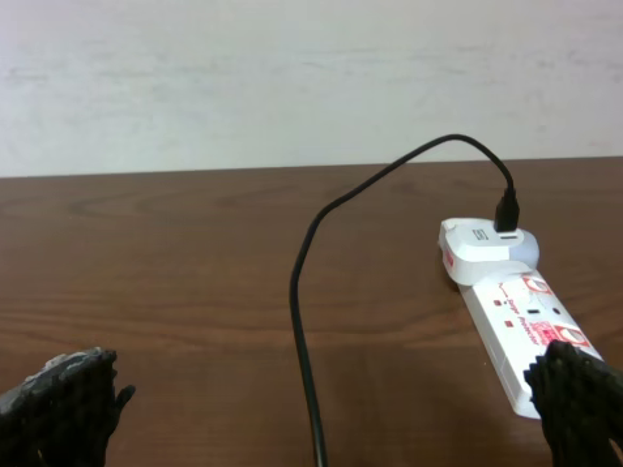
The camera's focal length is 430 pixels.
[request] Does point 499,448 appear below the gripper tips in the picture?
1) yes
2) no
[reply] 1
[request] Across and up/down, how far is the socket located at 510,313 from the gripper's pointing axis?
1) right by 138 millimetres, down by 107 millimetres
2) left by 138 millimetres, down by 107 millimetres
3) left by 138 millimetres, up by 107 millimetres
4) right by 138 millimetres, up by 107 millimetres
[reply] 1
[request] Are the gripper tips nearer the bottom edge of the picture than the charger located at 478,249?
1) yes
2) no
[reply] 1
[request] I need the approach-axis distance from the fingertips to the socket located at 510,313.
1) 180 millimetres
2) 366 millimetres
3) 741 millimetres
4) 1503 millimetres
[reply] 1
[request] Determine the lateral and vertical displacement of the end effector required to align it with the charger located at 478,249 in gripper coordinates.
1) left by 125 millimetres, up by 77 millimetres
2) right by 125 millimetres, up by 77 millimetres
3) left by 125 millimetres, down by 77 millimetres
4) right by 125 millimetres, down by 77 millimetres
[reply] 4
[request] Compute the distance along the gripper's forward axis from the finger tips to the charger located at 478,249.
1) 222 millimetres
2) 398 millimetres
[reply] 1
